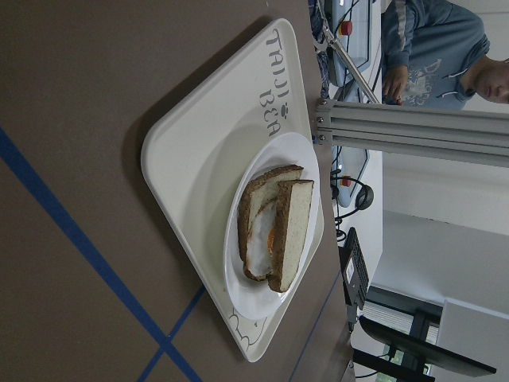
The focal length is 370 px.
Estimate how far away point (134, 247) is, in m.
0.30
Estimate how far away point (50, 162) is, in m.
0.23
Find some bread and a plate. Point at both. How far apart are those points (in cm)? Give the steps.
Bread: at (294, 195), depth: about 43.8 cm
Plate: at (253, 298), depth: about 49.3 cm
Offset in the image plane: about 14.7 cm
Depth offset = 49.3 - 43.8 = 5.5 cm
Straight-line distance = sqrt(offset in the image plane^2 + depth offset^2) = sqrt(14.7^2 + 5.5^2) = 15.7 cm
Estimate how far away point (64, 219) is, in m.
0.24
